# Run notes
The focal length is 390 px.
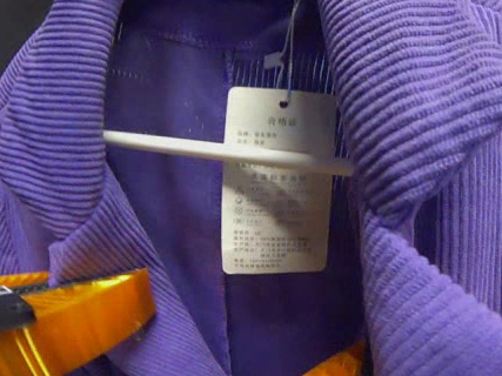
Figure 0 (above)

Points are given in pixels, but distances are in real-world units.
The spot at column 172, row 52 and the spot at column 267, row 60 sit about 4.6 centimeters from each other.
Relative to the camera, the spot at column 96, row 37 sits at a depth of 13.5 centimeters.
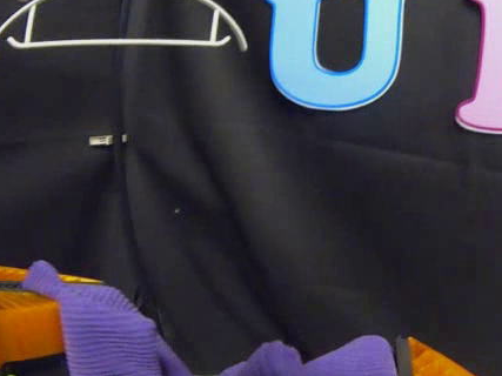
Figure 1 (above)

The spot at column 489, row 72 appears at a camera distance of 44.9 centimeters.
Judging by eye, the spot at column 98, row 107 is 85.5 centimeters from the camera.
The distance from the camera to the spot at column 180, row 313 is 101.8 centimeters.
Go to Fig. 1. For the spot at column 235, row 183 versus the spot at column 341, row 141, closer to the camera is the spot at column 341, row 141.
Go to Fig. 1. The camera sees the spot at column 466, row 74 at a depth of 47.9 centimeters.
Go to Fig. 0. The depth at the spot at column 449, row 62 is 7.2 centimeters.
